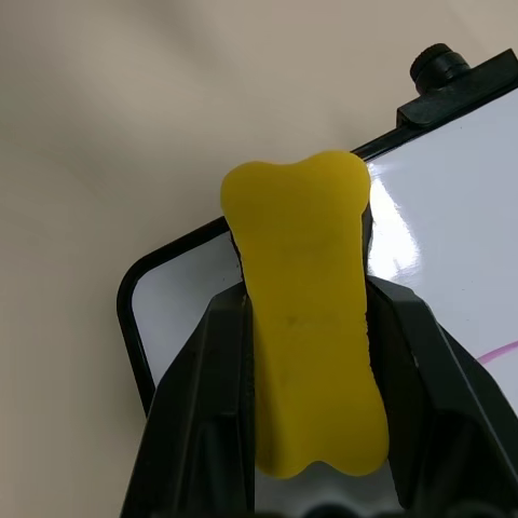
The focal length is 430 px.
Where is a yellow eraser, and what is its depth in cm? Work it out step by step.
Location: (291, 215)
Edges: (293, 165), (314, 461)
Apparent size = √((314 - 293)² + (461 - 165)²) = 297 px
True size ≈ 6.0 cm
Distance = focal length × true size / apparent size = 430 × 6.0 / 297 = 8.7 cm
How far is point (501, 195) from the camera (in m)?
0.110
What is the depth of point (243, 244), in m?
0.089
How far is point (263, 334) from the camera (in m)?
0.083
